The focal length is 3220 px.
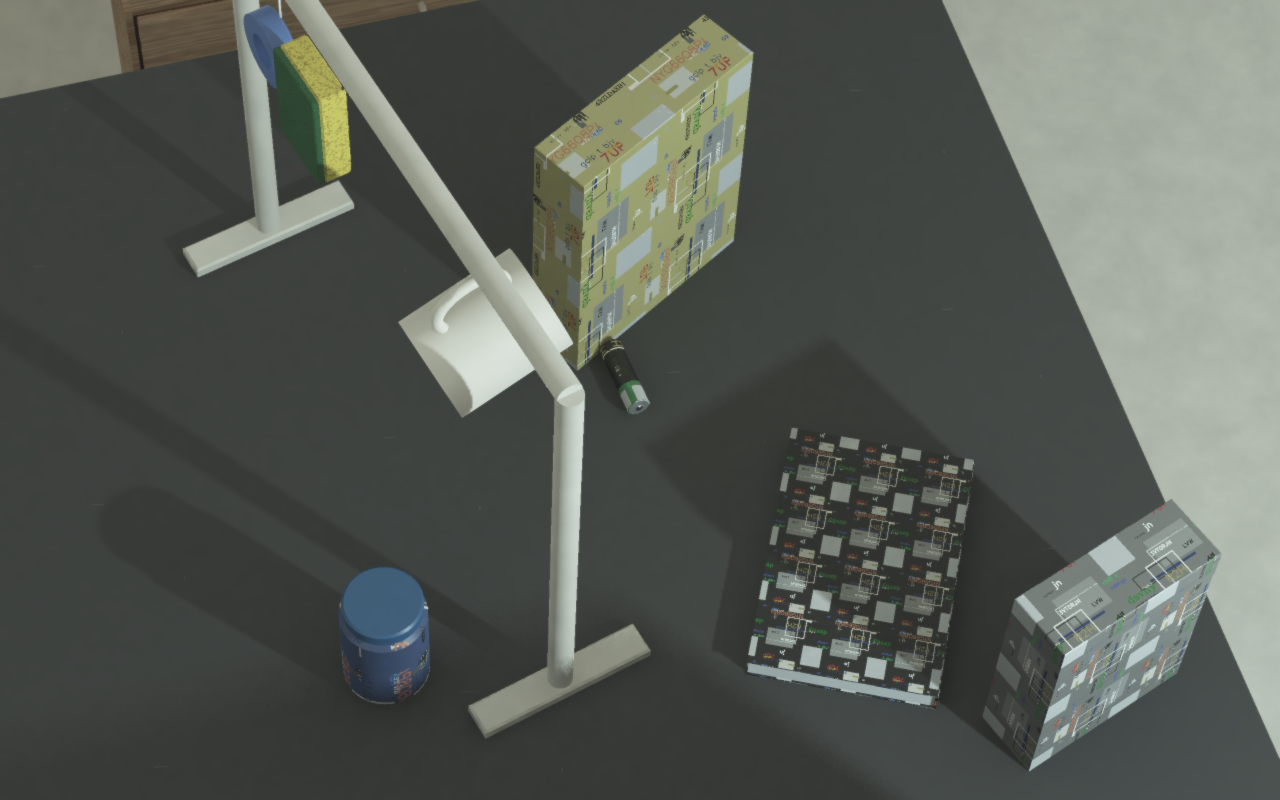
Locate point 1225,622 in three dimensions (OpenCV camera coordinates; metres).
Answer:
(0.694, 0.264, 3.818)

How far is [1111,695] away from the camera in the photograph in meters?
2.68

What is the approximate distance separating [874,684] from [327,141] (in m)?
0.65

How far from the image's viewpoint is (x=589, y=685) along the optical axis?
271.8 centimetres

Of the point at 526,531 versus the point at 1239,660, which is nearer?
the point at 526,531

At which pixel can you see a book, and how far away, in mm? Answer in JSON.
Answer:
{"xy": [861, 568], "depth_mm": 2768}

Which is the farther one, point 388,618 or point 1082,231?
point 1082,231

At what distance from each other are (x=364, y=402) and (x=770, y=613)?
41.8 centimetres

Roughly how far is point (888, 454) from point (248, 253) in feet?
2.02

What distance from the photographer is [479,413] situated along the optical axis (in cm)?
286.4

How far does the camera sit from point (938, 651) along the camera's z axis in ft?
8.95

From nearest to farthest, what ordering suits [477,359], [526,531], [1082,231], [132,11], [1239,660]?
[477,359]
[526,531]
[132,11]
[1239,660]
[1082,231]

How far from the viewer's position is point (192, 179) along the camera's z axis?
2991mm

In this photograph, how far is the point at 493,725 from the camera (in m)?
2.68

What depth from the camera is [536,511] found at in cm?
281.2

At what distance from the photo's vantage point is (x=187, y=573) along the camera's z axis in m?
2.77

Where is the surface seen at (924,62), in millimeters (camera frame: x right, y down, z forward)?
(274, -325, 3099)

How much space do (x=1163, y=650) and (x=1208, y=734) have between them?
0.319ft
